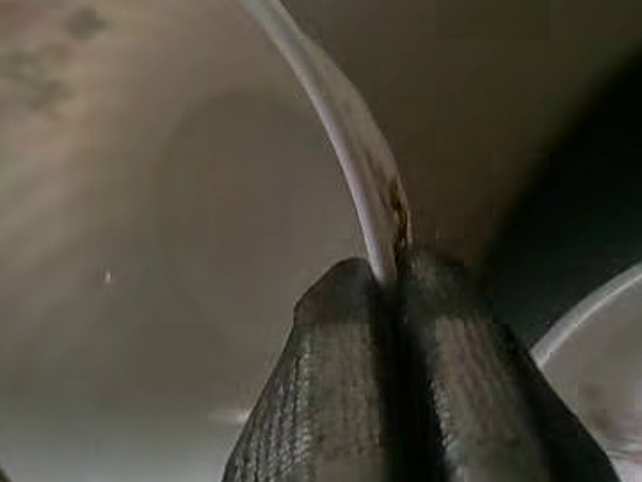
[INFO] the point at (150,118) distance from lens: 15 centimeters
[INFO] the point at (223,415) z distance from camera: 16 centimeters
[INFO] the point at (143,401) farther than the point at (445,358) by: 10 centimeters
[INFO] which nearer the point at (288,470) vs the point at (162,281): the point at (288,470)
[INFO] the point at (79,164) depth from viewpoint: 16 centimeters
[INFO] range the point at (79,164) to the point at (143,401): 6 centimeters
